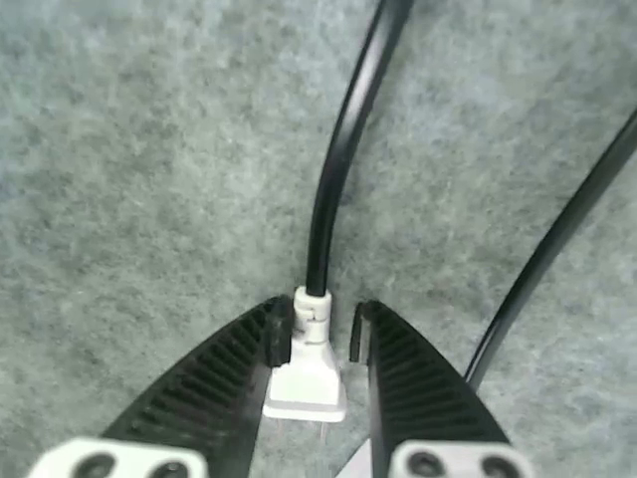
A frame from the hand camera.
- The white two-prong plug at (x=307, y=371) is how far from the camera (inches)?
- 4.8 inches
- What's the camera depth reading for pixel (x=90, y=451) (inches)?
- 2.8 inches
- In this image, is pixel (x=571, y=421) over 8 inches away from the camera? True or false?
- false
- Which one's further back, pixel (x=59, y=403) or pixel (x=362, y=324)?
- pixel (x=59, y=403)
- Do you think pixel (x=136, y=462) or pixel (x=111, y=382) is closer to the camera?
- pixel (x=136, y=462)
- Find the depth of pixel (x=438, y=80). [inches]
- 3.6 inches
- I need the actual distance from the white two-prong plug at (x=307, y=371) to pixel (x=111, y=382), not the on-screen one. [inches]
- 2.5 inches
